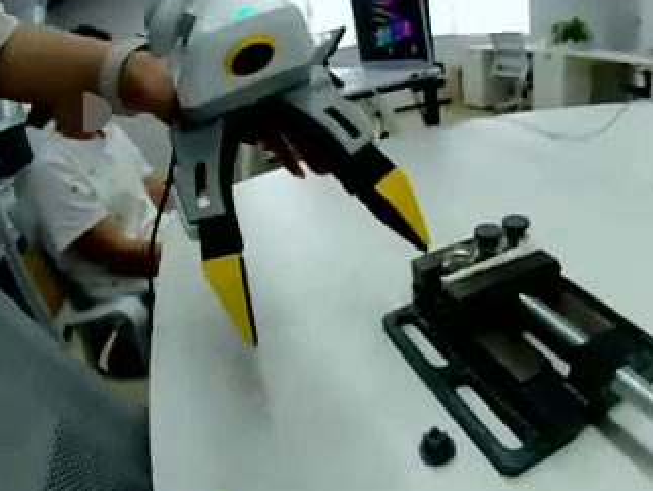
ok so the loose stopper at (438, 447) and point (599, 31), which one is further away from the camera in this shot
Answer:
point (599, 31)
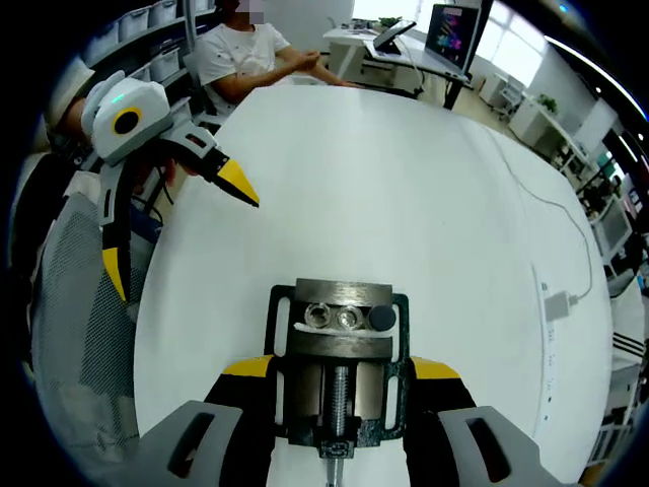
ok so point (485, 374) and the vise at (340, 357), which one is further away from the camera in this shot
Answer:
point (485, 374)
